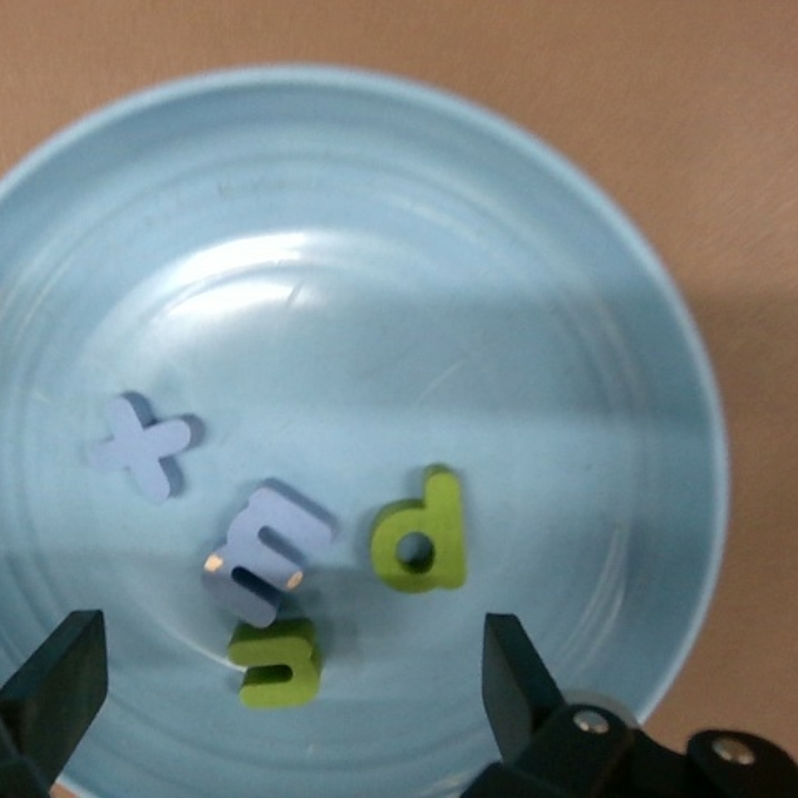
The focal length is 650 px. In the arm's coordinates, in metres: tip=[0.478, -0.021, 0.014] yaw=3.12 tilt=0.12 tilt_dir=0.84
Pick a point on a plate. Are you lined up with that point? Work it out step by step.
Plate: pixel (594, 316)
Going straight down, the gripper lands at: (301, 620)
Offset right in the picture ~ 0.072 m
Offset up in the picture ~ 0.083 m
Picture right, in the arm's axes = (cos(yaw), sin(yaw)) = (cos(3.12), sin(3.12)) = (-1.000, 0.022)
Picture up, in the arm's axes = (-sin(yaw), cos(yaw)) = (-0.022, -1.000)
Move = offset right * picture right + offset up * picture up = 0.072 * (-1.000, 0.022) + 0.083 * (-0.022, -1.000) = (-0.074, -0.081) m
Target = tip + move = (0.478, -0.021) + (-0.074, -0.081) = (0.404, -0.102) m
Length of the move = sqrt((-0.074)**2 + (-0.081)**2) = 0.110 m
Lined up (within 0.02 m)? 0.110 >= 0.02, so no
